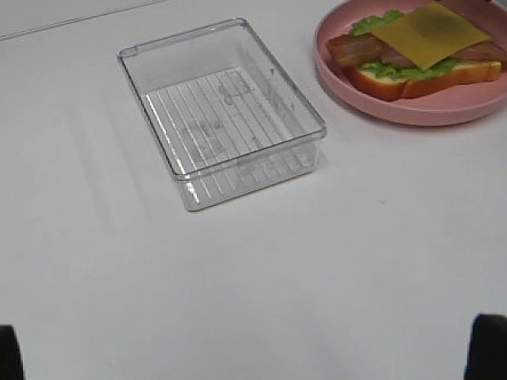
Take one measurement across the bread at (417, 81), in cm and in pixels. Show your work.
True span ≈ 14.1 cm
Edges: (352, 85), (498, 77)
Apparent span = √((498 - 352)² + (85 - 77)²) = 146 px
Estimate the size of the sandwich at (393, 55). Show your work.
True span ≈ 15.0 cm
Edges: (339, 67), (489, 35)
Apparent span = √((489 - 339)² + (67 - 35)²) = 153 px
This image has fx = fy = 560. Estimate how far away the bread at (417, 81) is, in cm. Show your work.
Distance = focal length · true span / apparent span = 560 · 14.1 / 146 = 54.1 cm
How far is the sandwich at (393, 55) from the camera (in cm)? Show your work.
Distance = focal length · true span / apparent span = 560 · 15.0 / 153 = 54.9 cm
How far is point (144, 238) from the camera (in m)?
0.457
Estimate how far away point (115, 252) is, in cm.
45.0
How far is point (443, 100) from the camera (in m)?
0.541
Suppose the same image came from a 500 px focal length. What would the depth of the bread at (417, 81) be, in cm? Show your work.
Distance = focal length · true span / apparent span = 500 · 14.1 / 146 = 48.3 cm
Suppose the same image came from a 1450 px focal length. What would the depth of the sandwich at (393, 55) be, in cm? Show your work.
Distance = focal length · true span / apparent span = 1450 · 15.0 / 153 = 142.2 cm
